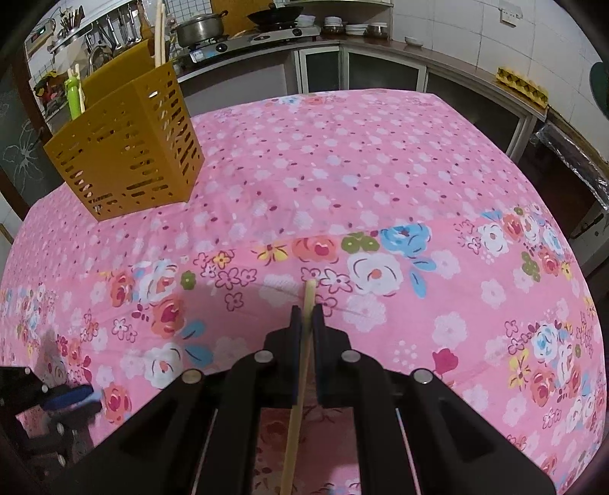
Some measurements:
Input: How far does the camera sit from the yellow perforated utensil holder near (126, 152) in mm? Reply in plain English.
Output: Looking through the camera, the yellow perforated utensil holder near (126, 152) is about 147 millimetres away.
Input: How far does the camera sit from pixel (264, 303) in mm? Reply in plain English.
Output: Looking through the camera, pixel (264, 303) is about 144 millimetres away.
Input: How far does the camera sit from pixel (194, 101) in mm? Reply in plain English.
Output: Looking through the camera, pixel (194, 101) is about 805 millimetres away.
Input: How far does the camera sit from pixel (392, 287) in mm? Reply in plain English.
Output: Looking through the camera, pixel (392, 287) is about 143 millimetres away.
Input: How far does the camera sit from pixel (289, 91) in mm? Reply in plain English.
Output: Looking through the camera, pixel (289, 91) is about 1071 millimetres away.
